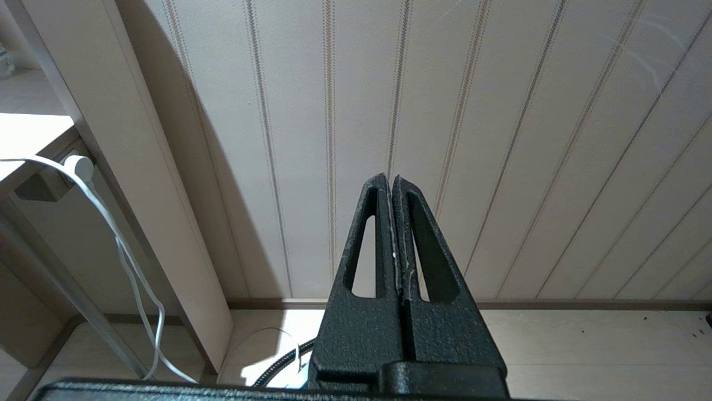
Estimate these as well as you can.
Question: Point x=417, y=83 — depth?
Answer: 61.8 cm

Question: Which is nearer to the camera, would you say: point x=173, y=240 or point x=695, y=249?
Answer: point x=173, y=240

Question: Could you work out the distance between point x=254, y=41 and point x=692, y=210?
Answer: 94.5 cm

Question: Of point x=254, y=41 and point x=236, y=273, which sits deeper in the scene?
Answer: point x=236, y=273

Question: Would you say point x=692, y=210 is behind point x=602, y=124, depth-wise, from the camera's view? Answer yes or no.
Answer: yes

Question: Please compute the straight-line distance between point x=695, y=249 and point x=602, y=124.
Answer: 47.8 cm

